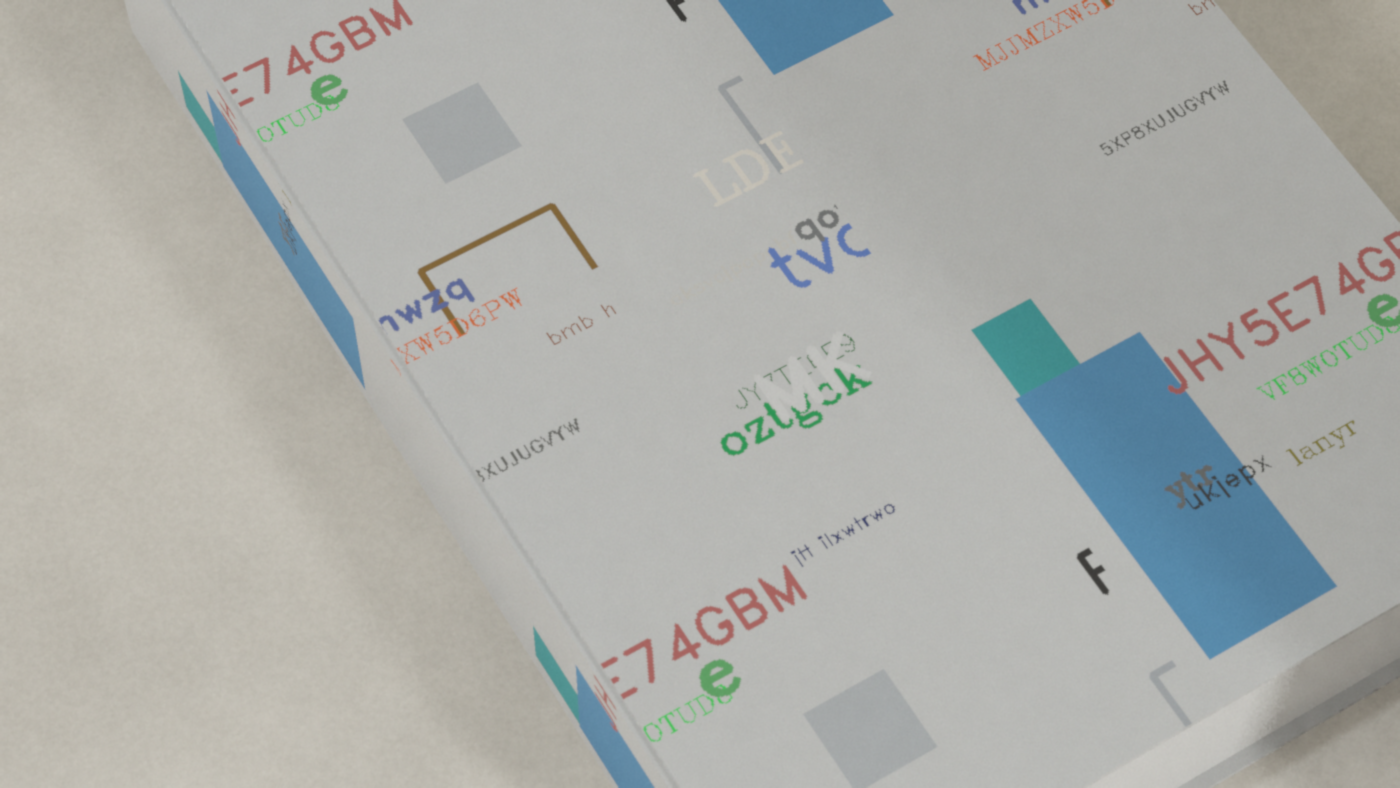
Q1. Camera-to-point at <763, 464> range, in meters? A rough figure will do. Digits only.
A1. 0.41

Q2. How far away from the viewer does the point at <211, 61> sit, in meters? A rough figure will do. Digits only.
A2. 0.44

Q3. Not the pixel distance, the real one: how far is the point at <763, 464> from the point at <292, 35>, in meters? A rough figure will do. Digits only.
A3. 0.09

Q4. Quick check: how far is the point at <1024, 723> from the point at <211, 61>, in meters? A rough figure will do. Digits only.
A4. 0.14

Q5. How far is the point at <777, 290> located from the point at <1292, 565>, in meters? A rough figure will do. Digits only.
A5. 0.07

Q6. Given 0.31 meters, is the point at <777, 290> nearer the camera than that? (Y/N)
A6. N.

